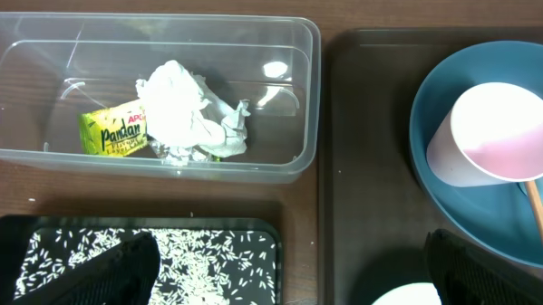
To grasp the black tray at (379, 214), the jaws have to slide right.
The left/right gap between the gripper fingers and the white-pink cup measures 18.5 centimeters right.
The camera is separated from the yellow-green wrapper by 30.8 centimeters.
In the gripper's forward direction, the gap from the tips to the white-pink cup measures 16.2 centimeters.
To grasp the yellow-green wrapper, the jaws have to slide left.
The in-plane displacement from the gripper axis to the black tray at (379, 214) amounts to 8.6 centimeters right and 11.3 centimeters down.
